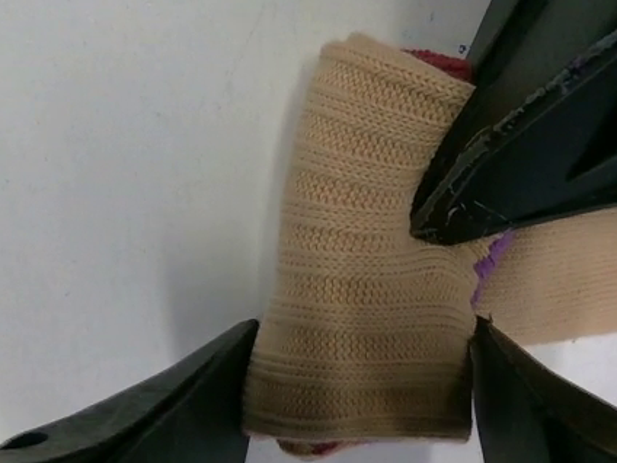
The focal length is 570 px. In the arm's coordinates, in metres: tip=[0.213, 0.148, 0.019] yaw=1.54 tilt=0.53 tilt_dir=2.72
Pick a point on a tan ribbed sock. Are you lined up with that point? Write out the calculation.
Tan ribbed sock: pixel (358, 360)
Going straight down, the gripper lands at: (364, 333)
Gap right in the image ≈ -0.005 m
Gap up in the image ≈ 0.009 m, ignoring height (the point only appears below the landing spot because of the viewpoint)
Image right, in the arm's axes = (cos(yaw), sin(yaw)) = (cos(1.54), sin(1.54)) = (0.031, 1.000)
Image up, in the arm's axes = (-sin(yaw), cos(yaw)) = (-1.000, 0.031)
Move = gap right × image right + gap up × image up = -0.005 × (0.031, 1.000) + 0.009 × (-1.000, 0.031) = (-0.009, -0.005) m
New position = tip + move = (0.213, 0.148) + (-0.009, -0.005) = (0.204, 0.143) m
Distance to move = √((-0.009)² + (-0.005)²) = 0.010 m
Lined up (within 0.02 m)? 0.010 < 0.02, so yes
